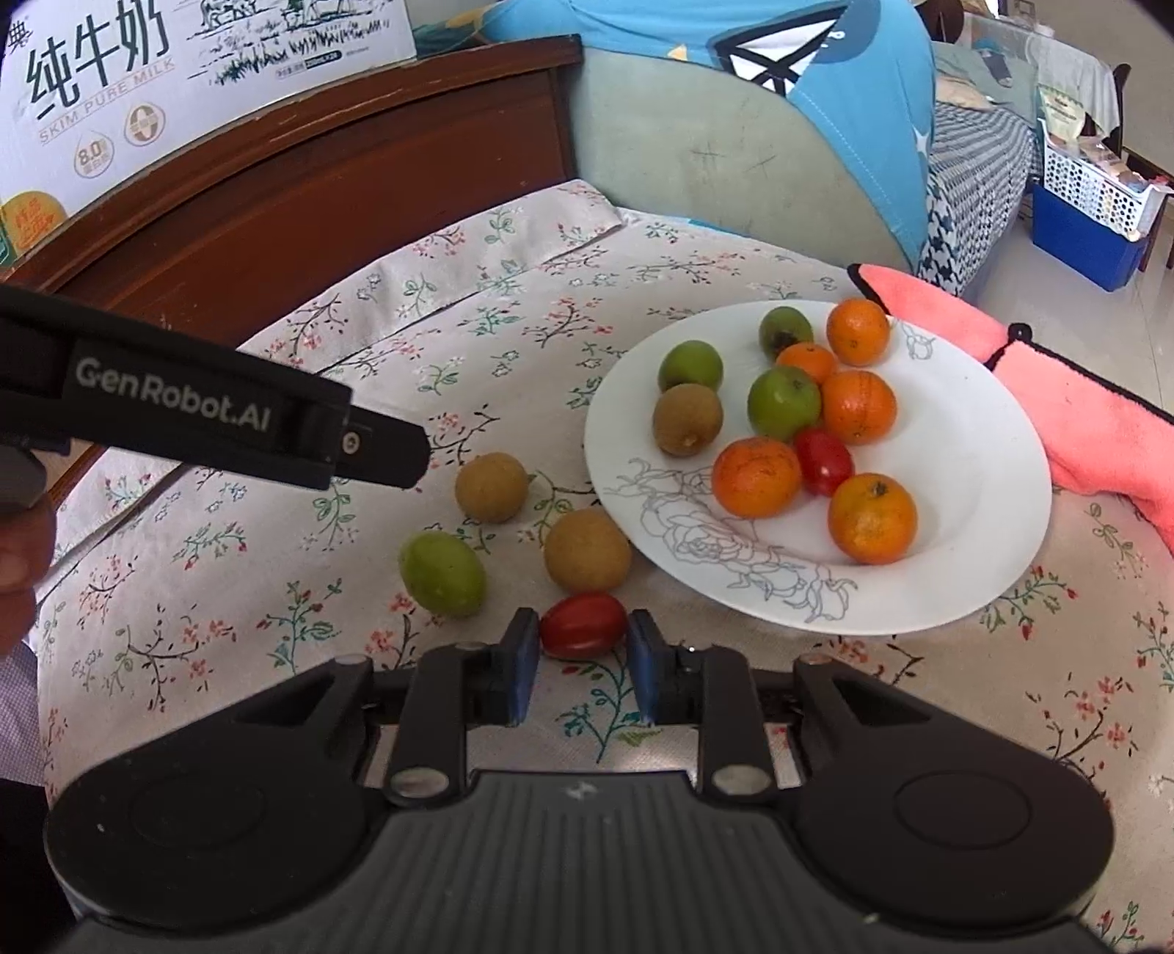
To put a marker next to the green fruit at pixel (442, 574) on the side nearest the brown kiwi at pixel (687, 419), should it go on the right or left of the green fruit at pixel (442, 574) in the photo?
right
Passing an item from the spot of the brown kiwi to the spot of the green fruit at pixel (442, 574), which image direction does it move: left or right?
left
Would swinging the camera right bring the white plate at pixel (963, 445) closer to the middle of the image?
yes
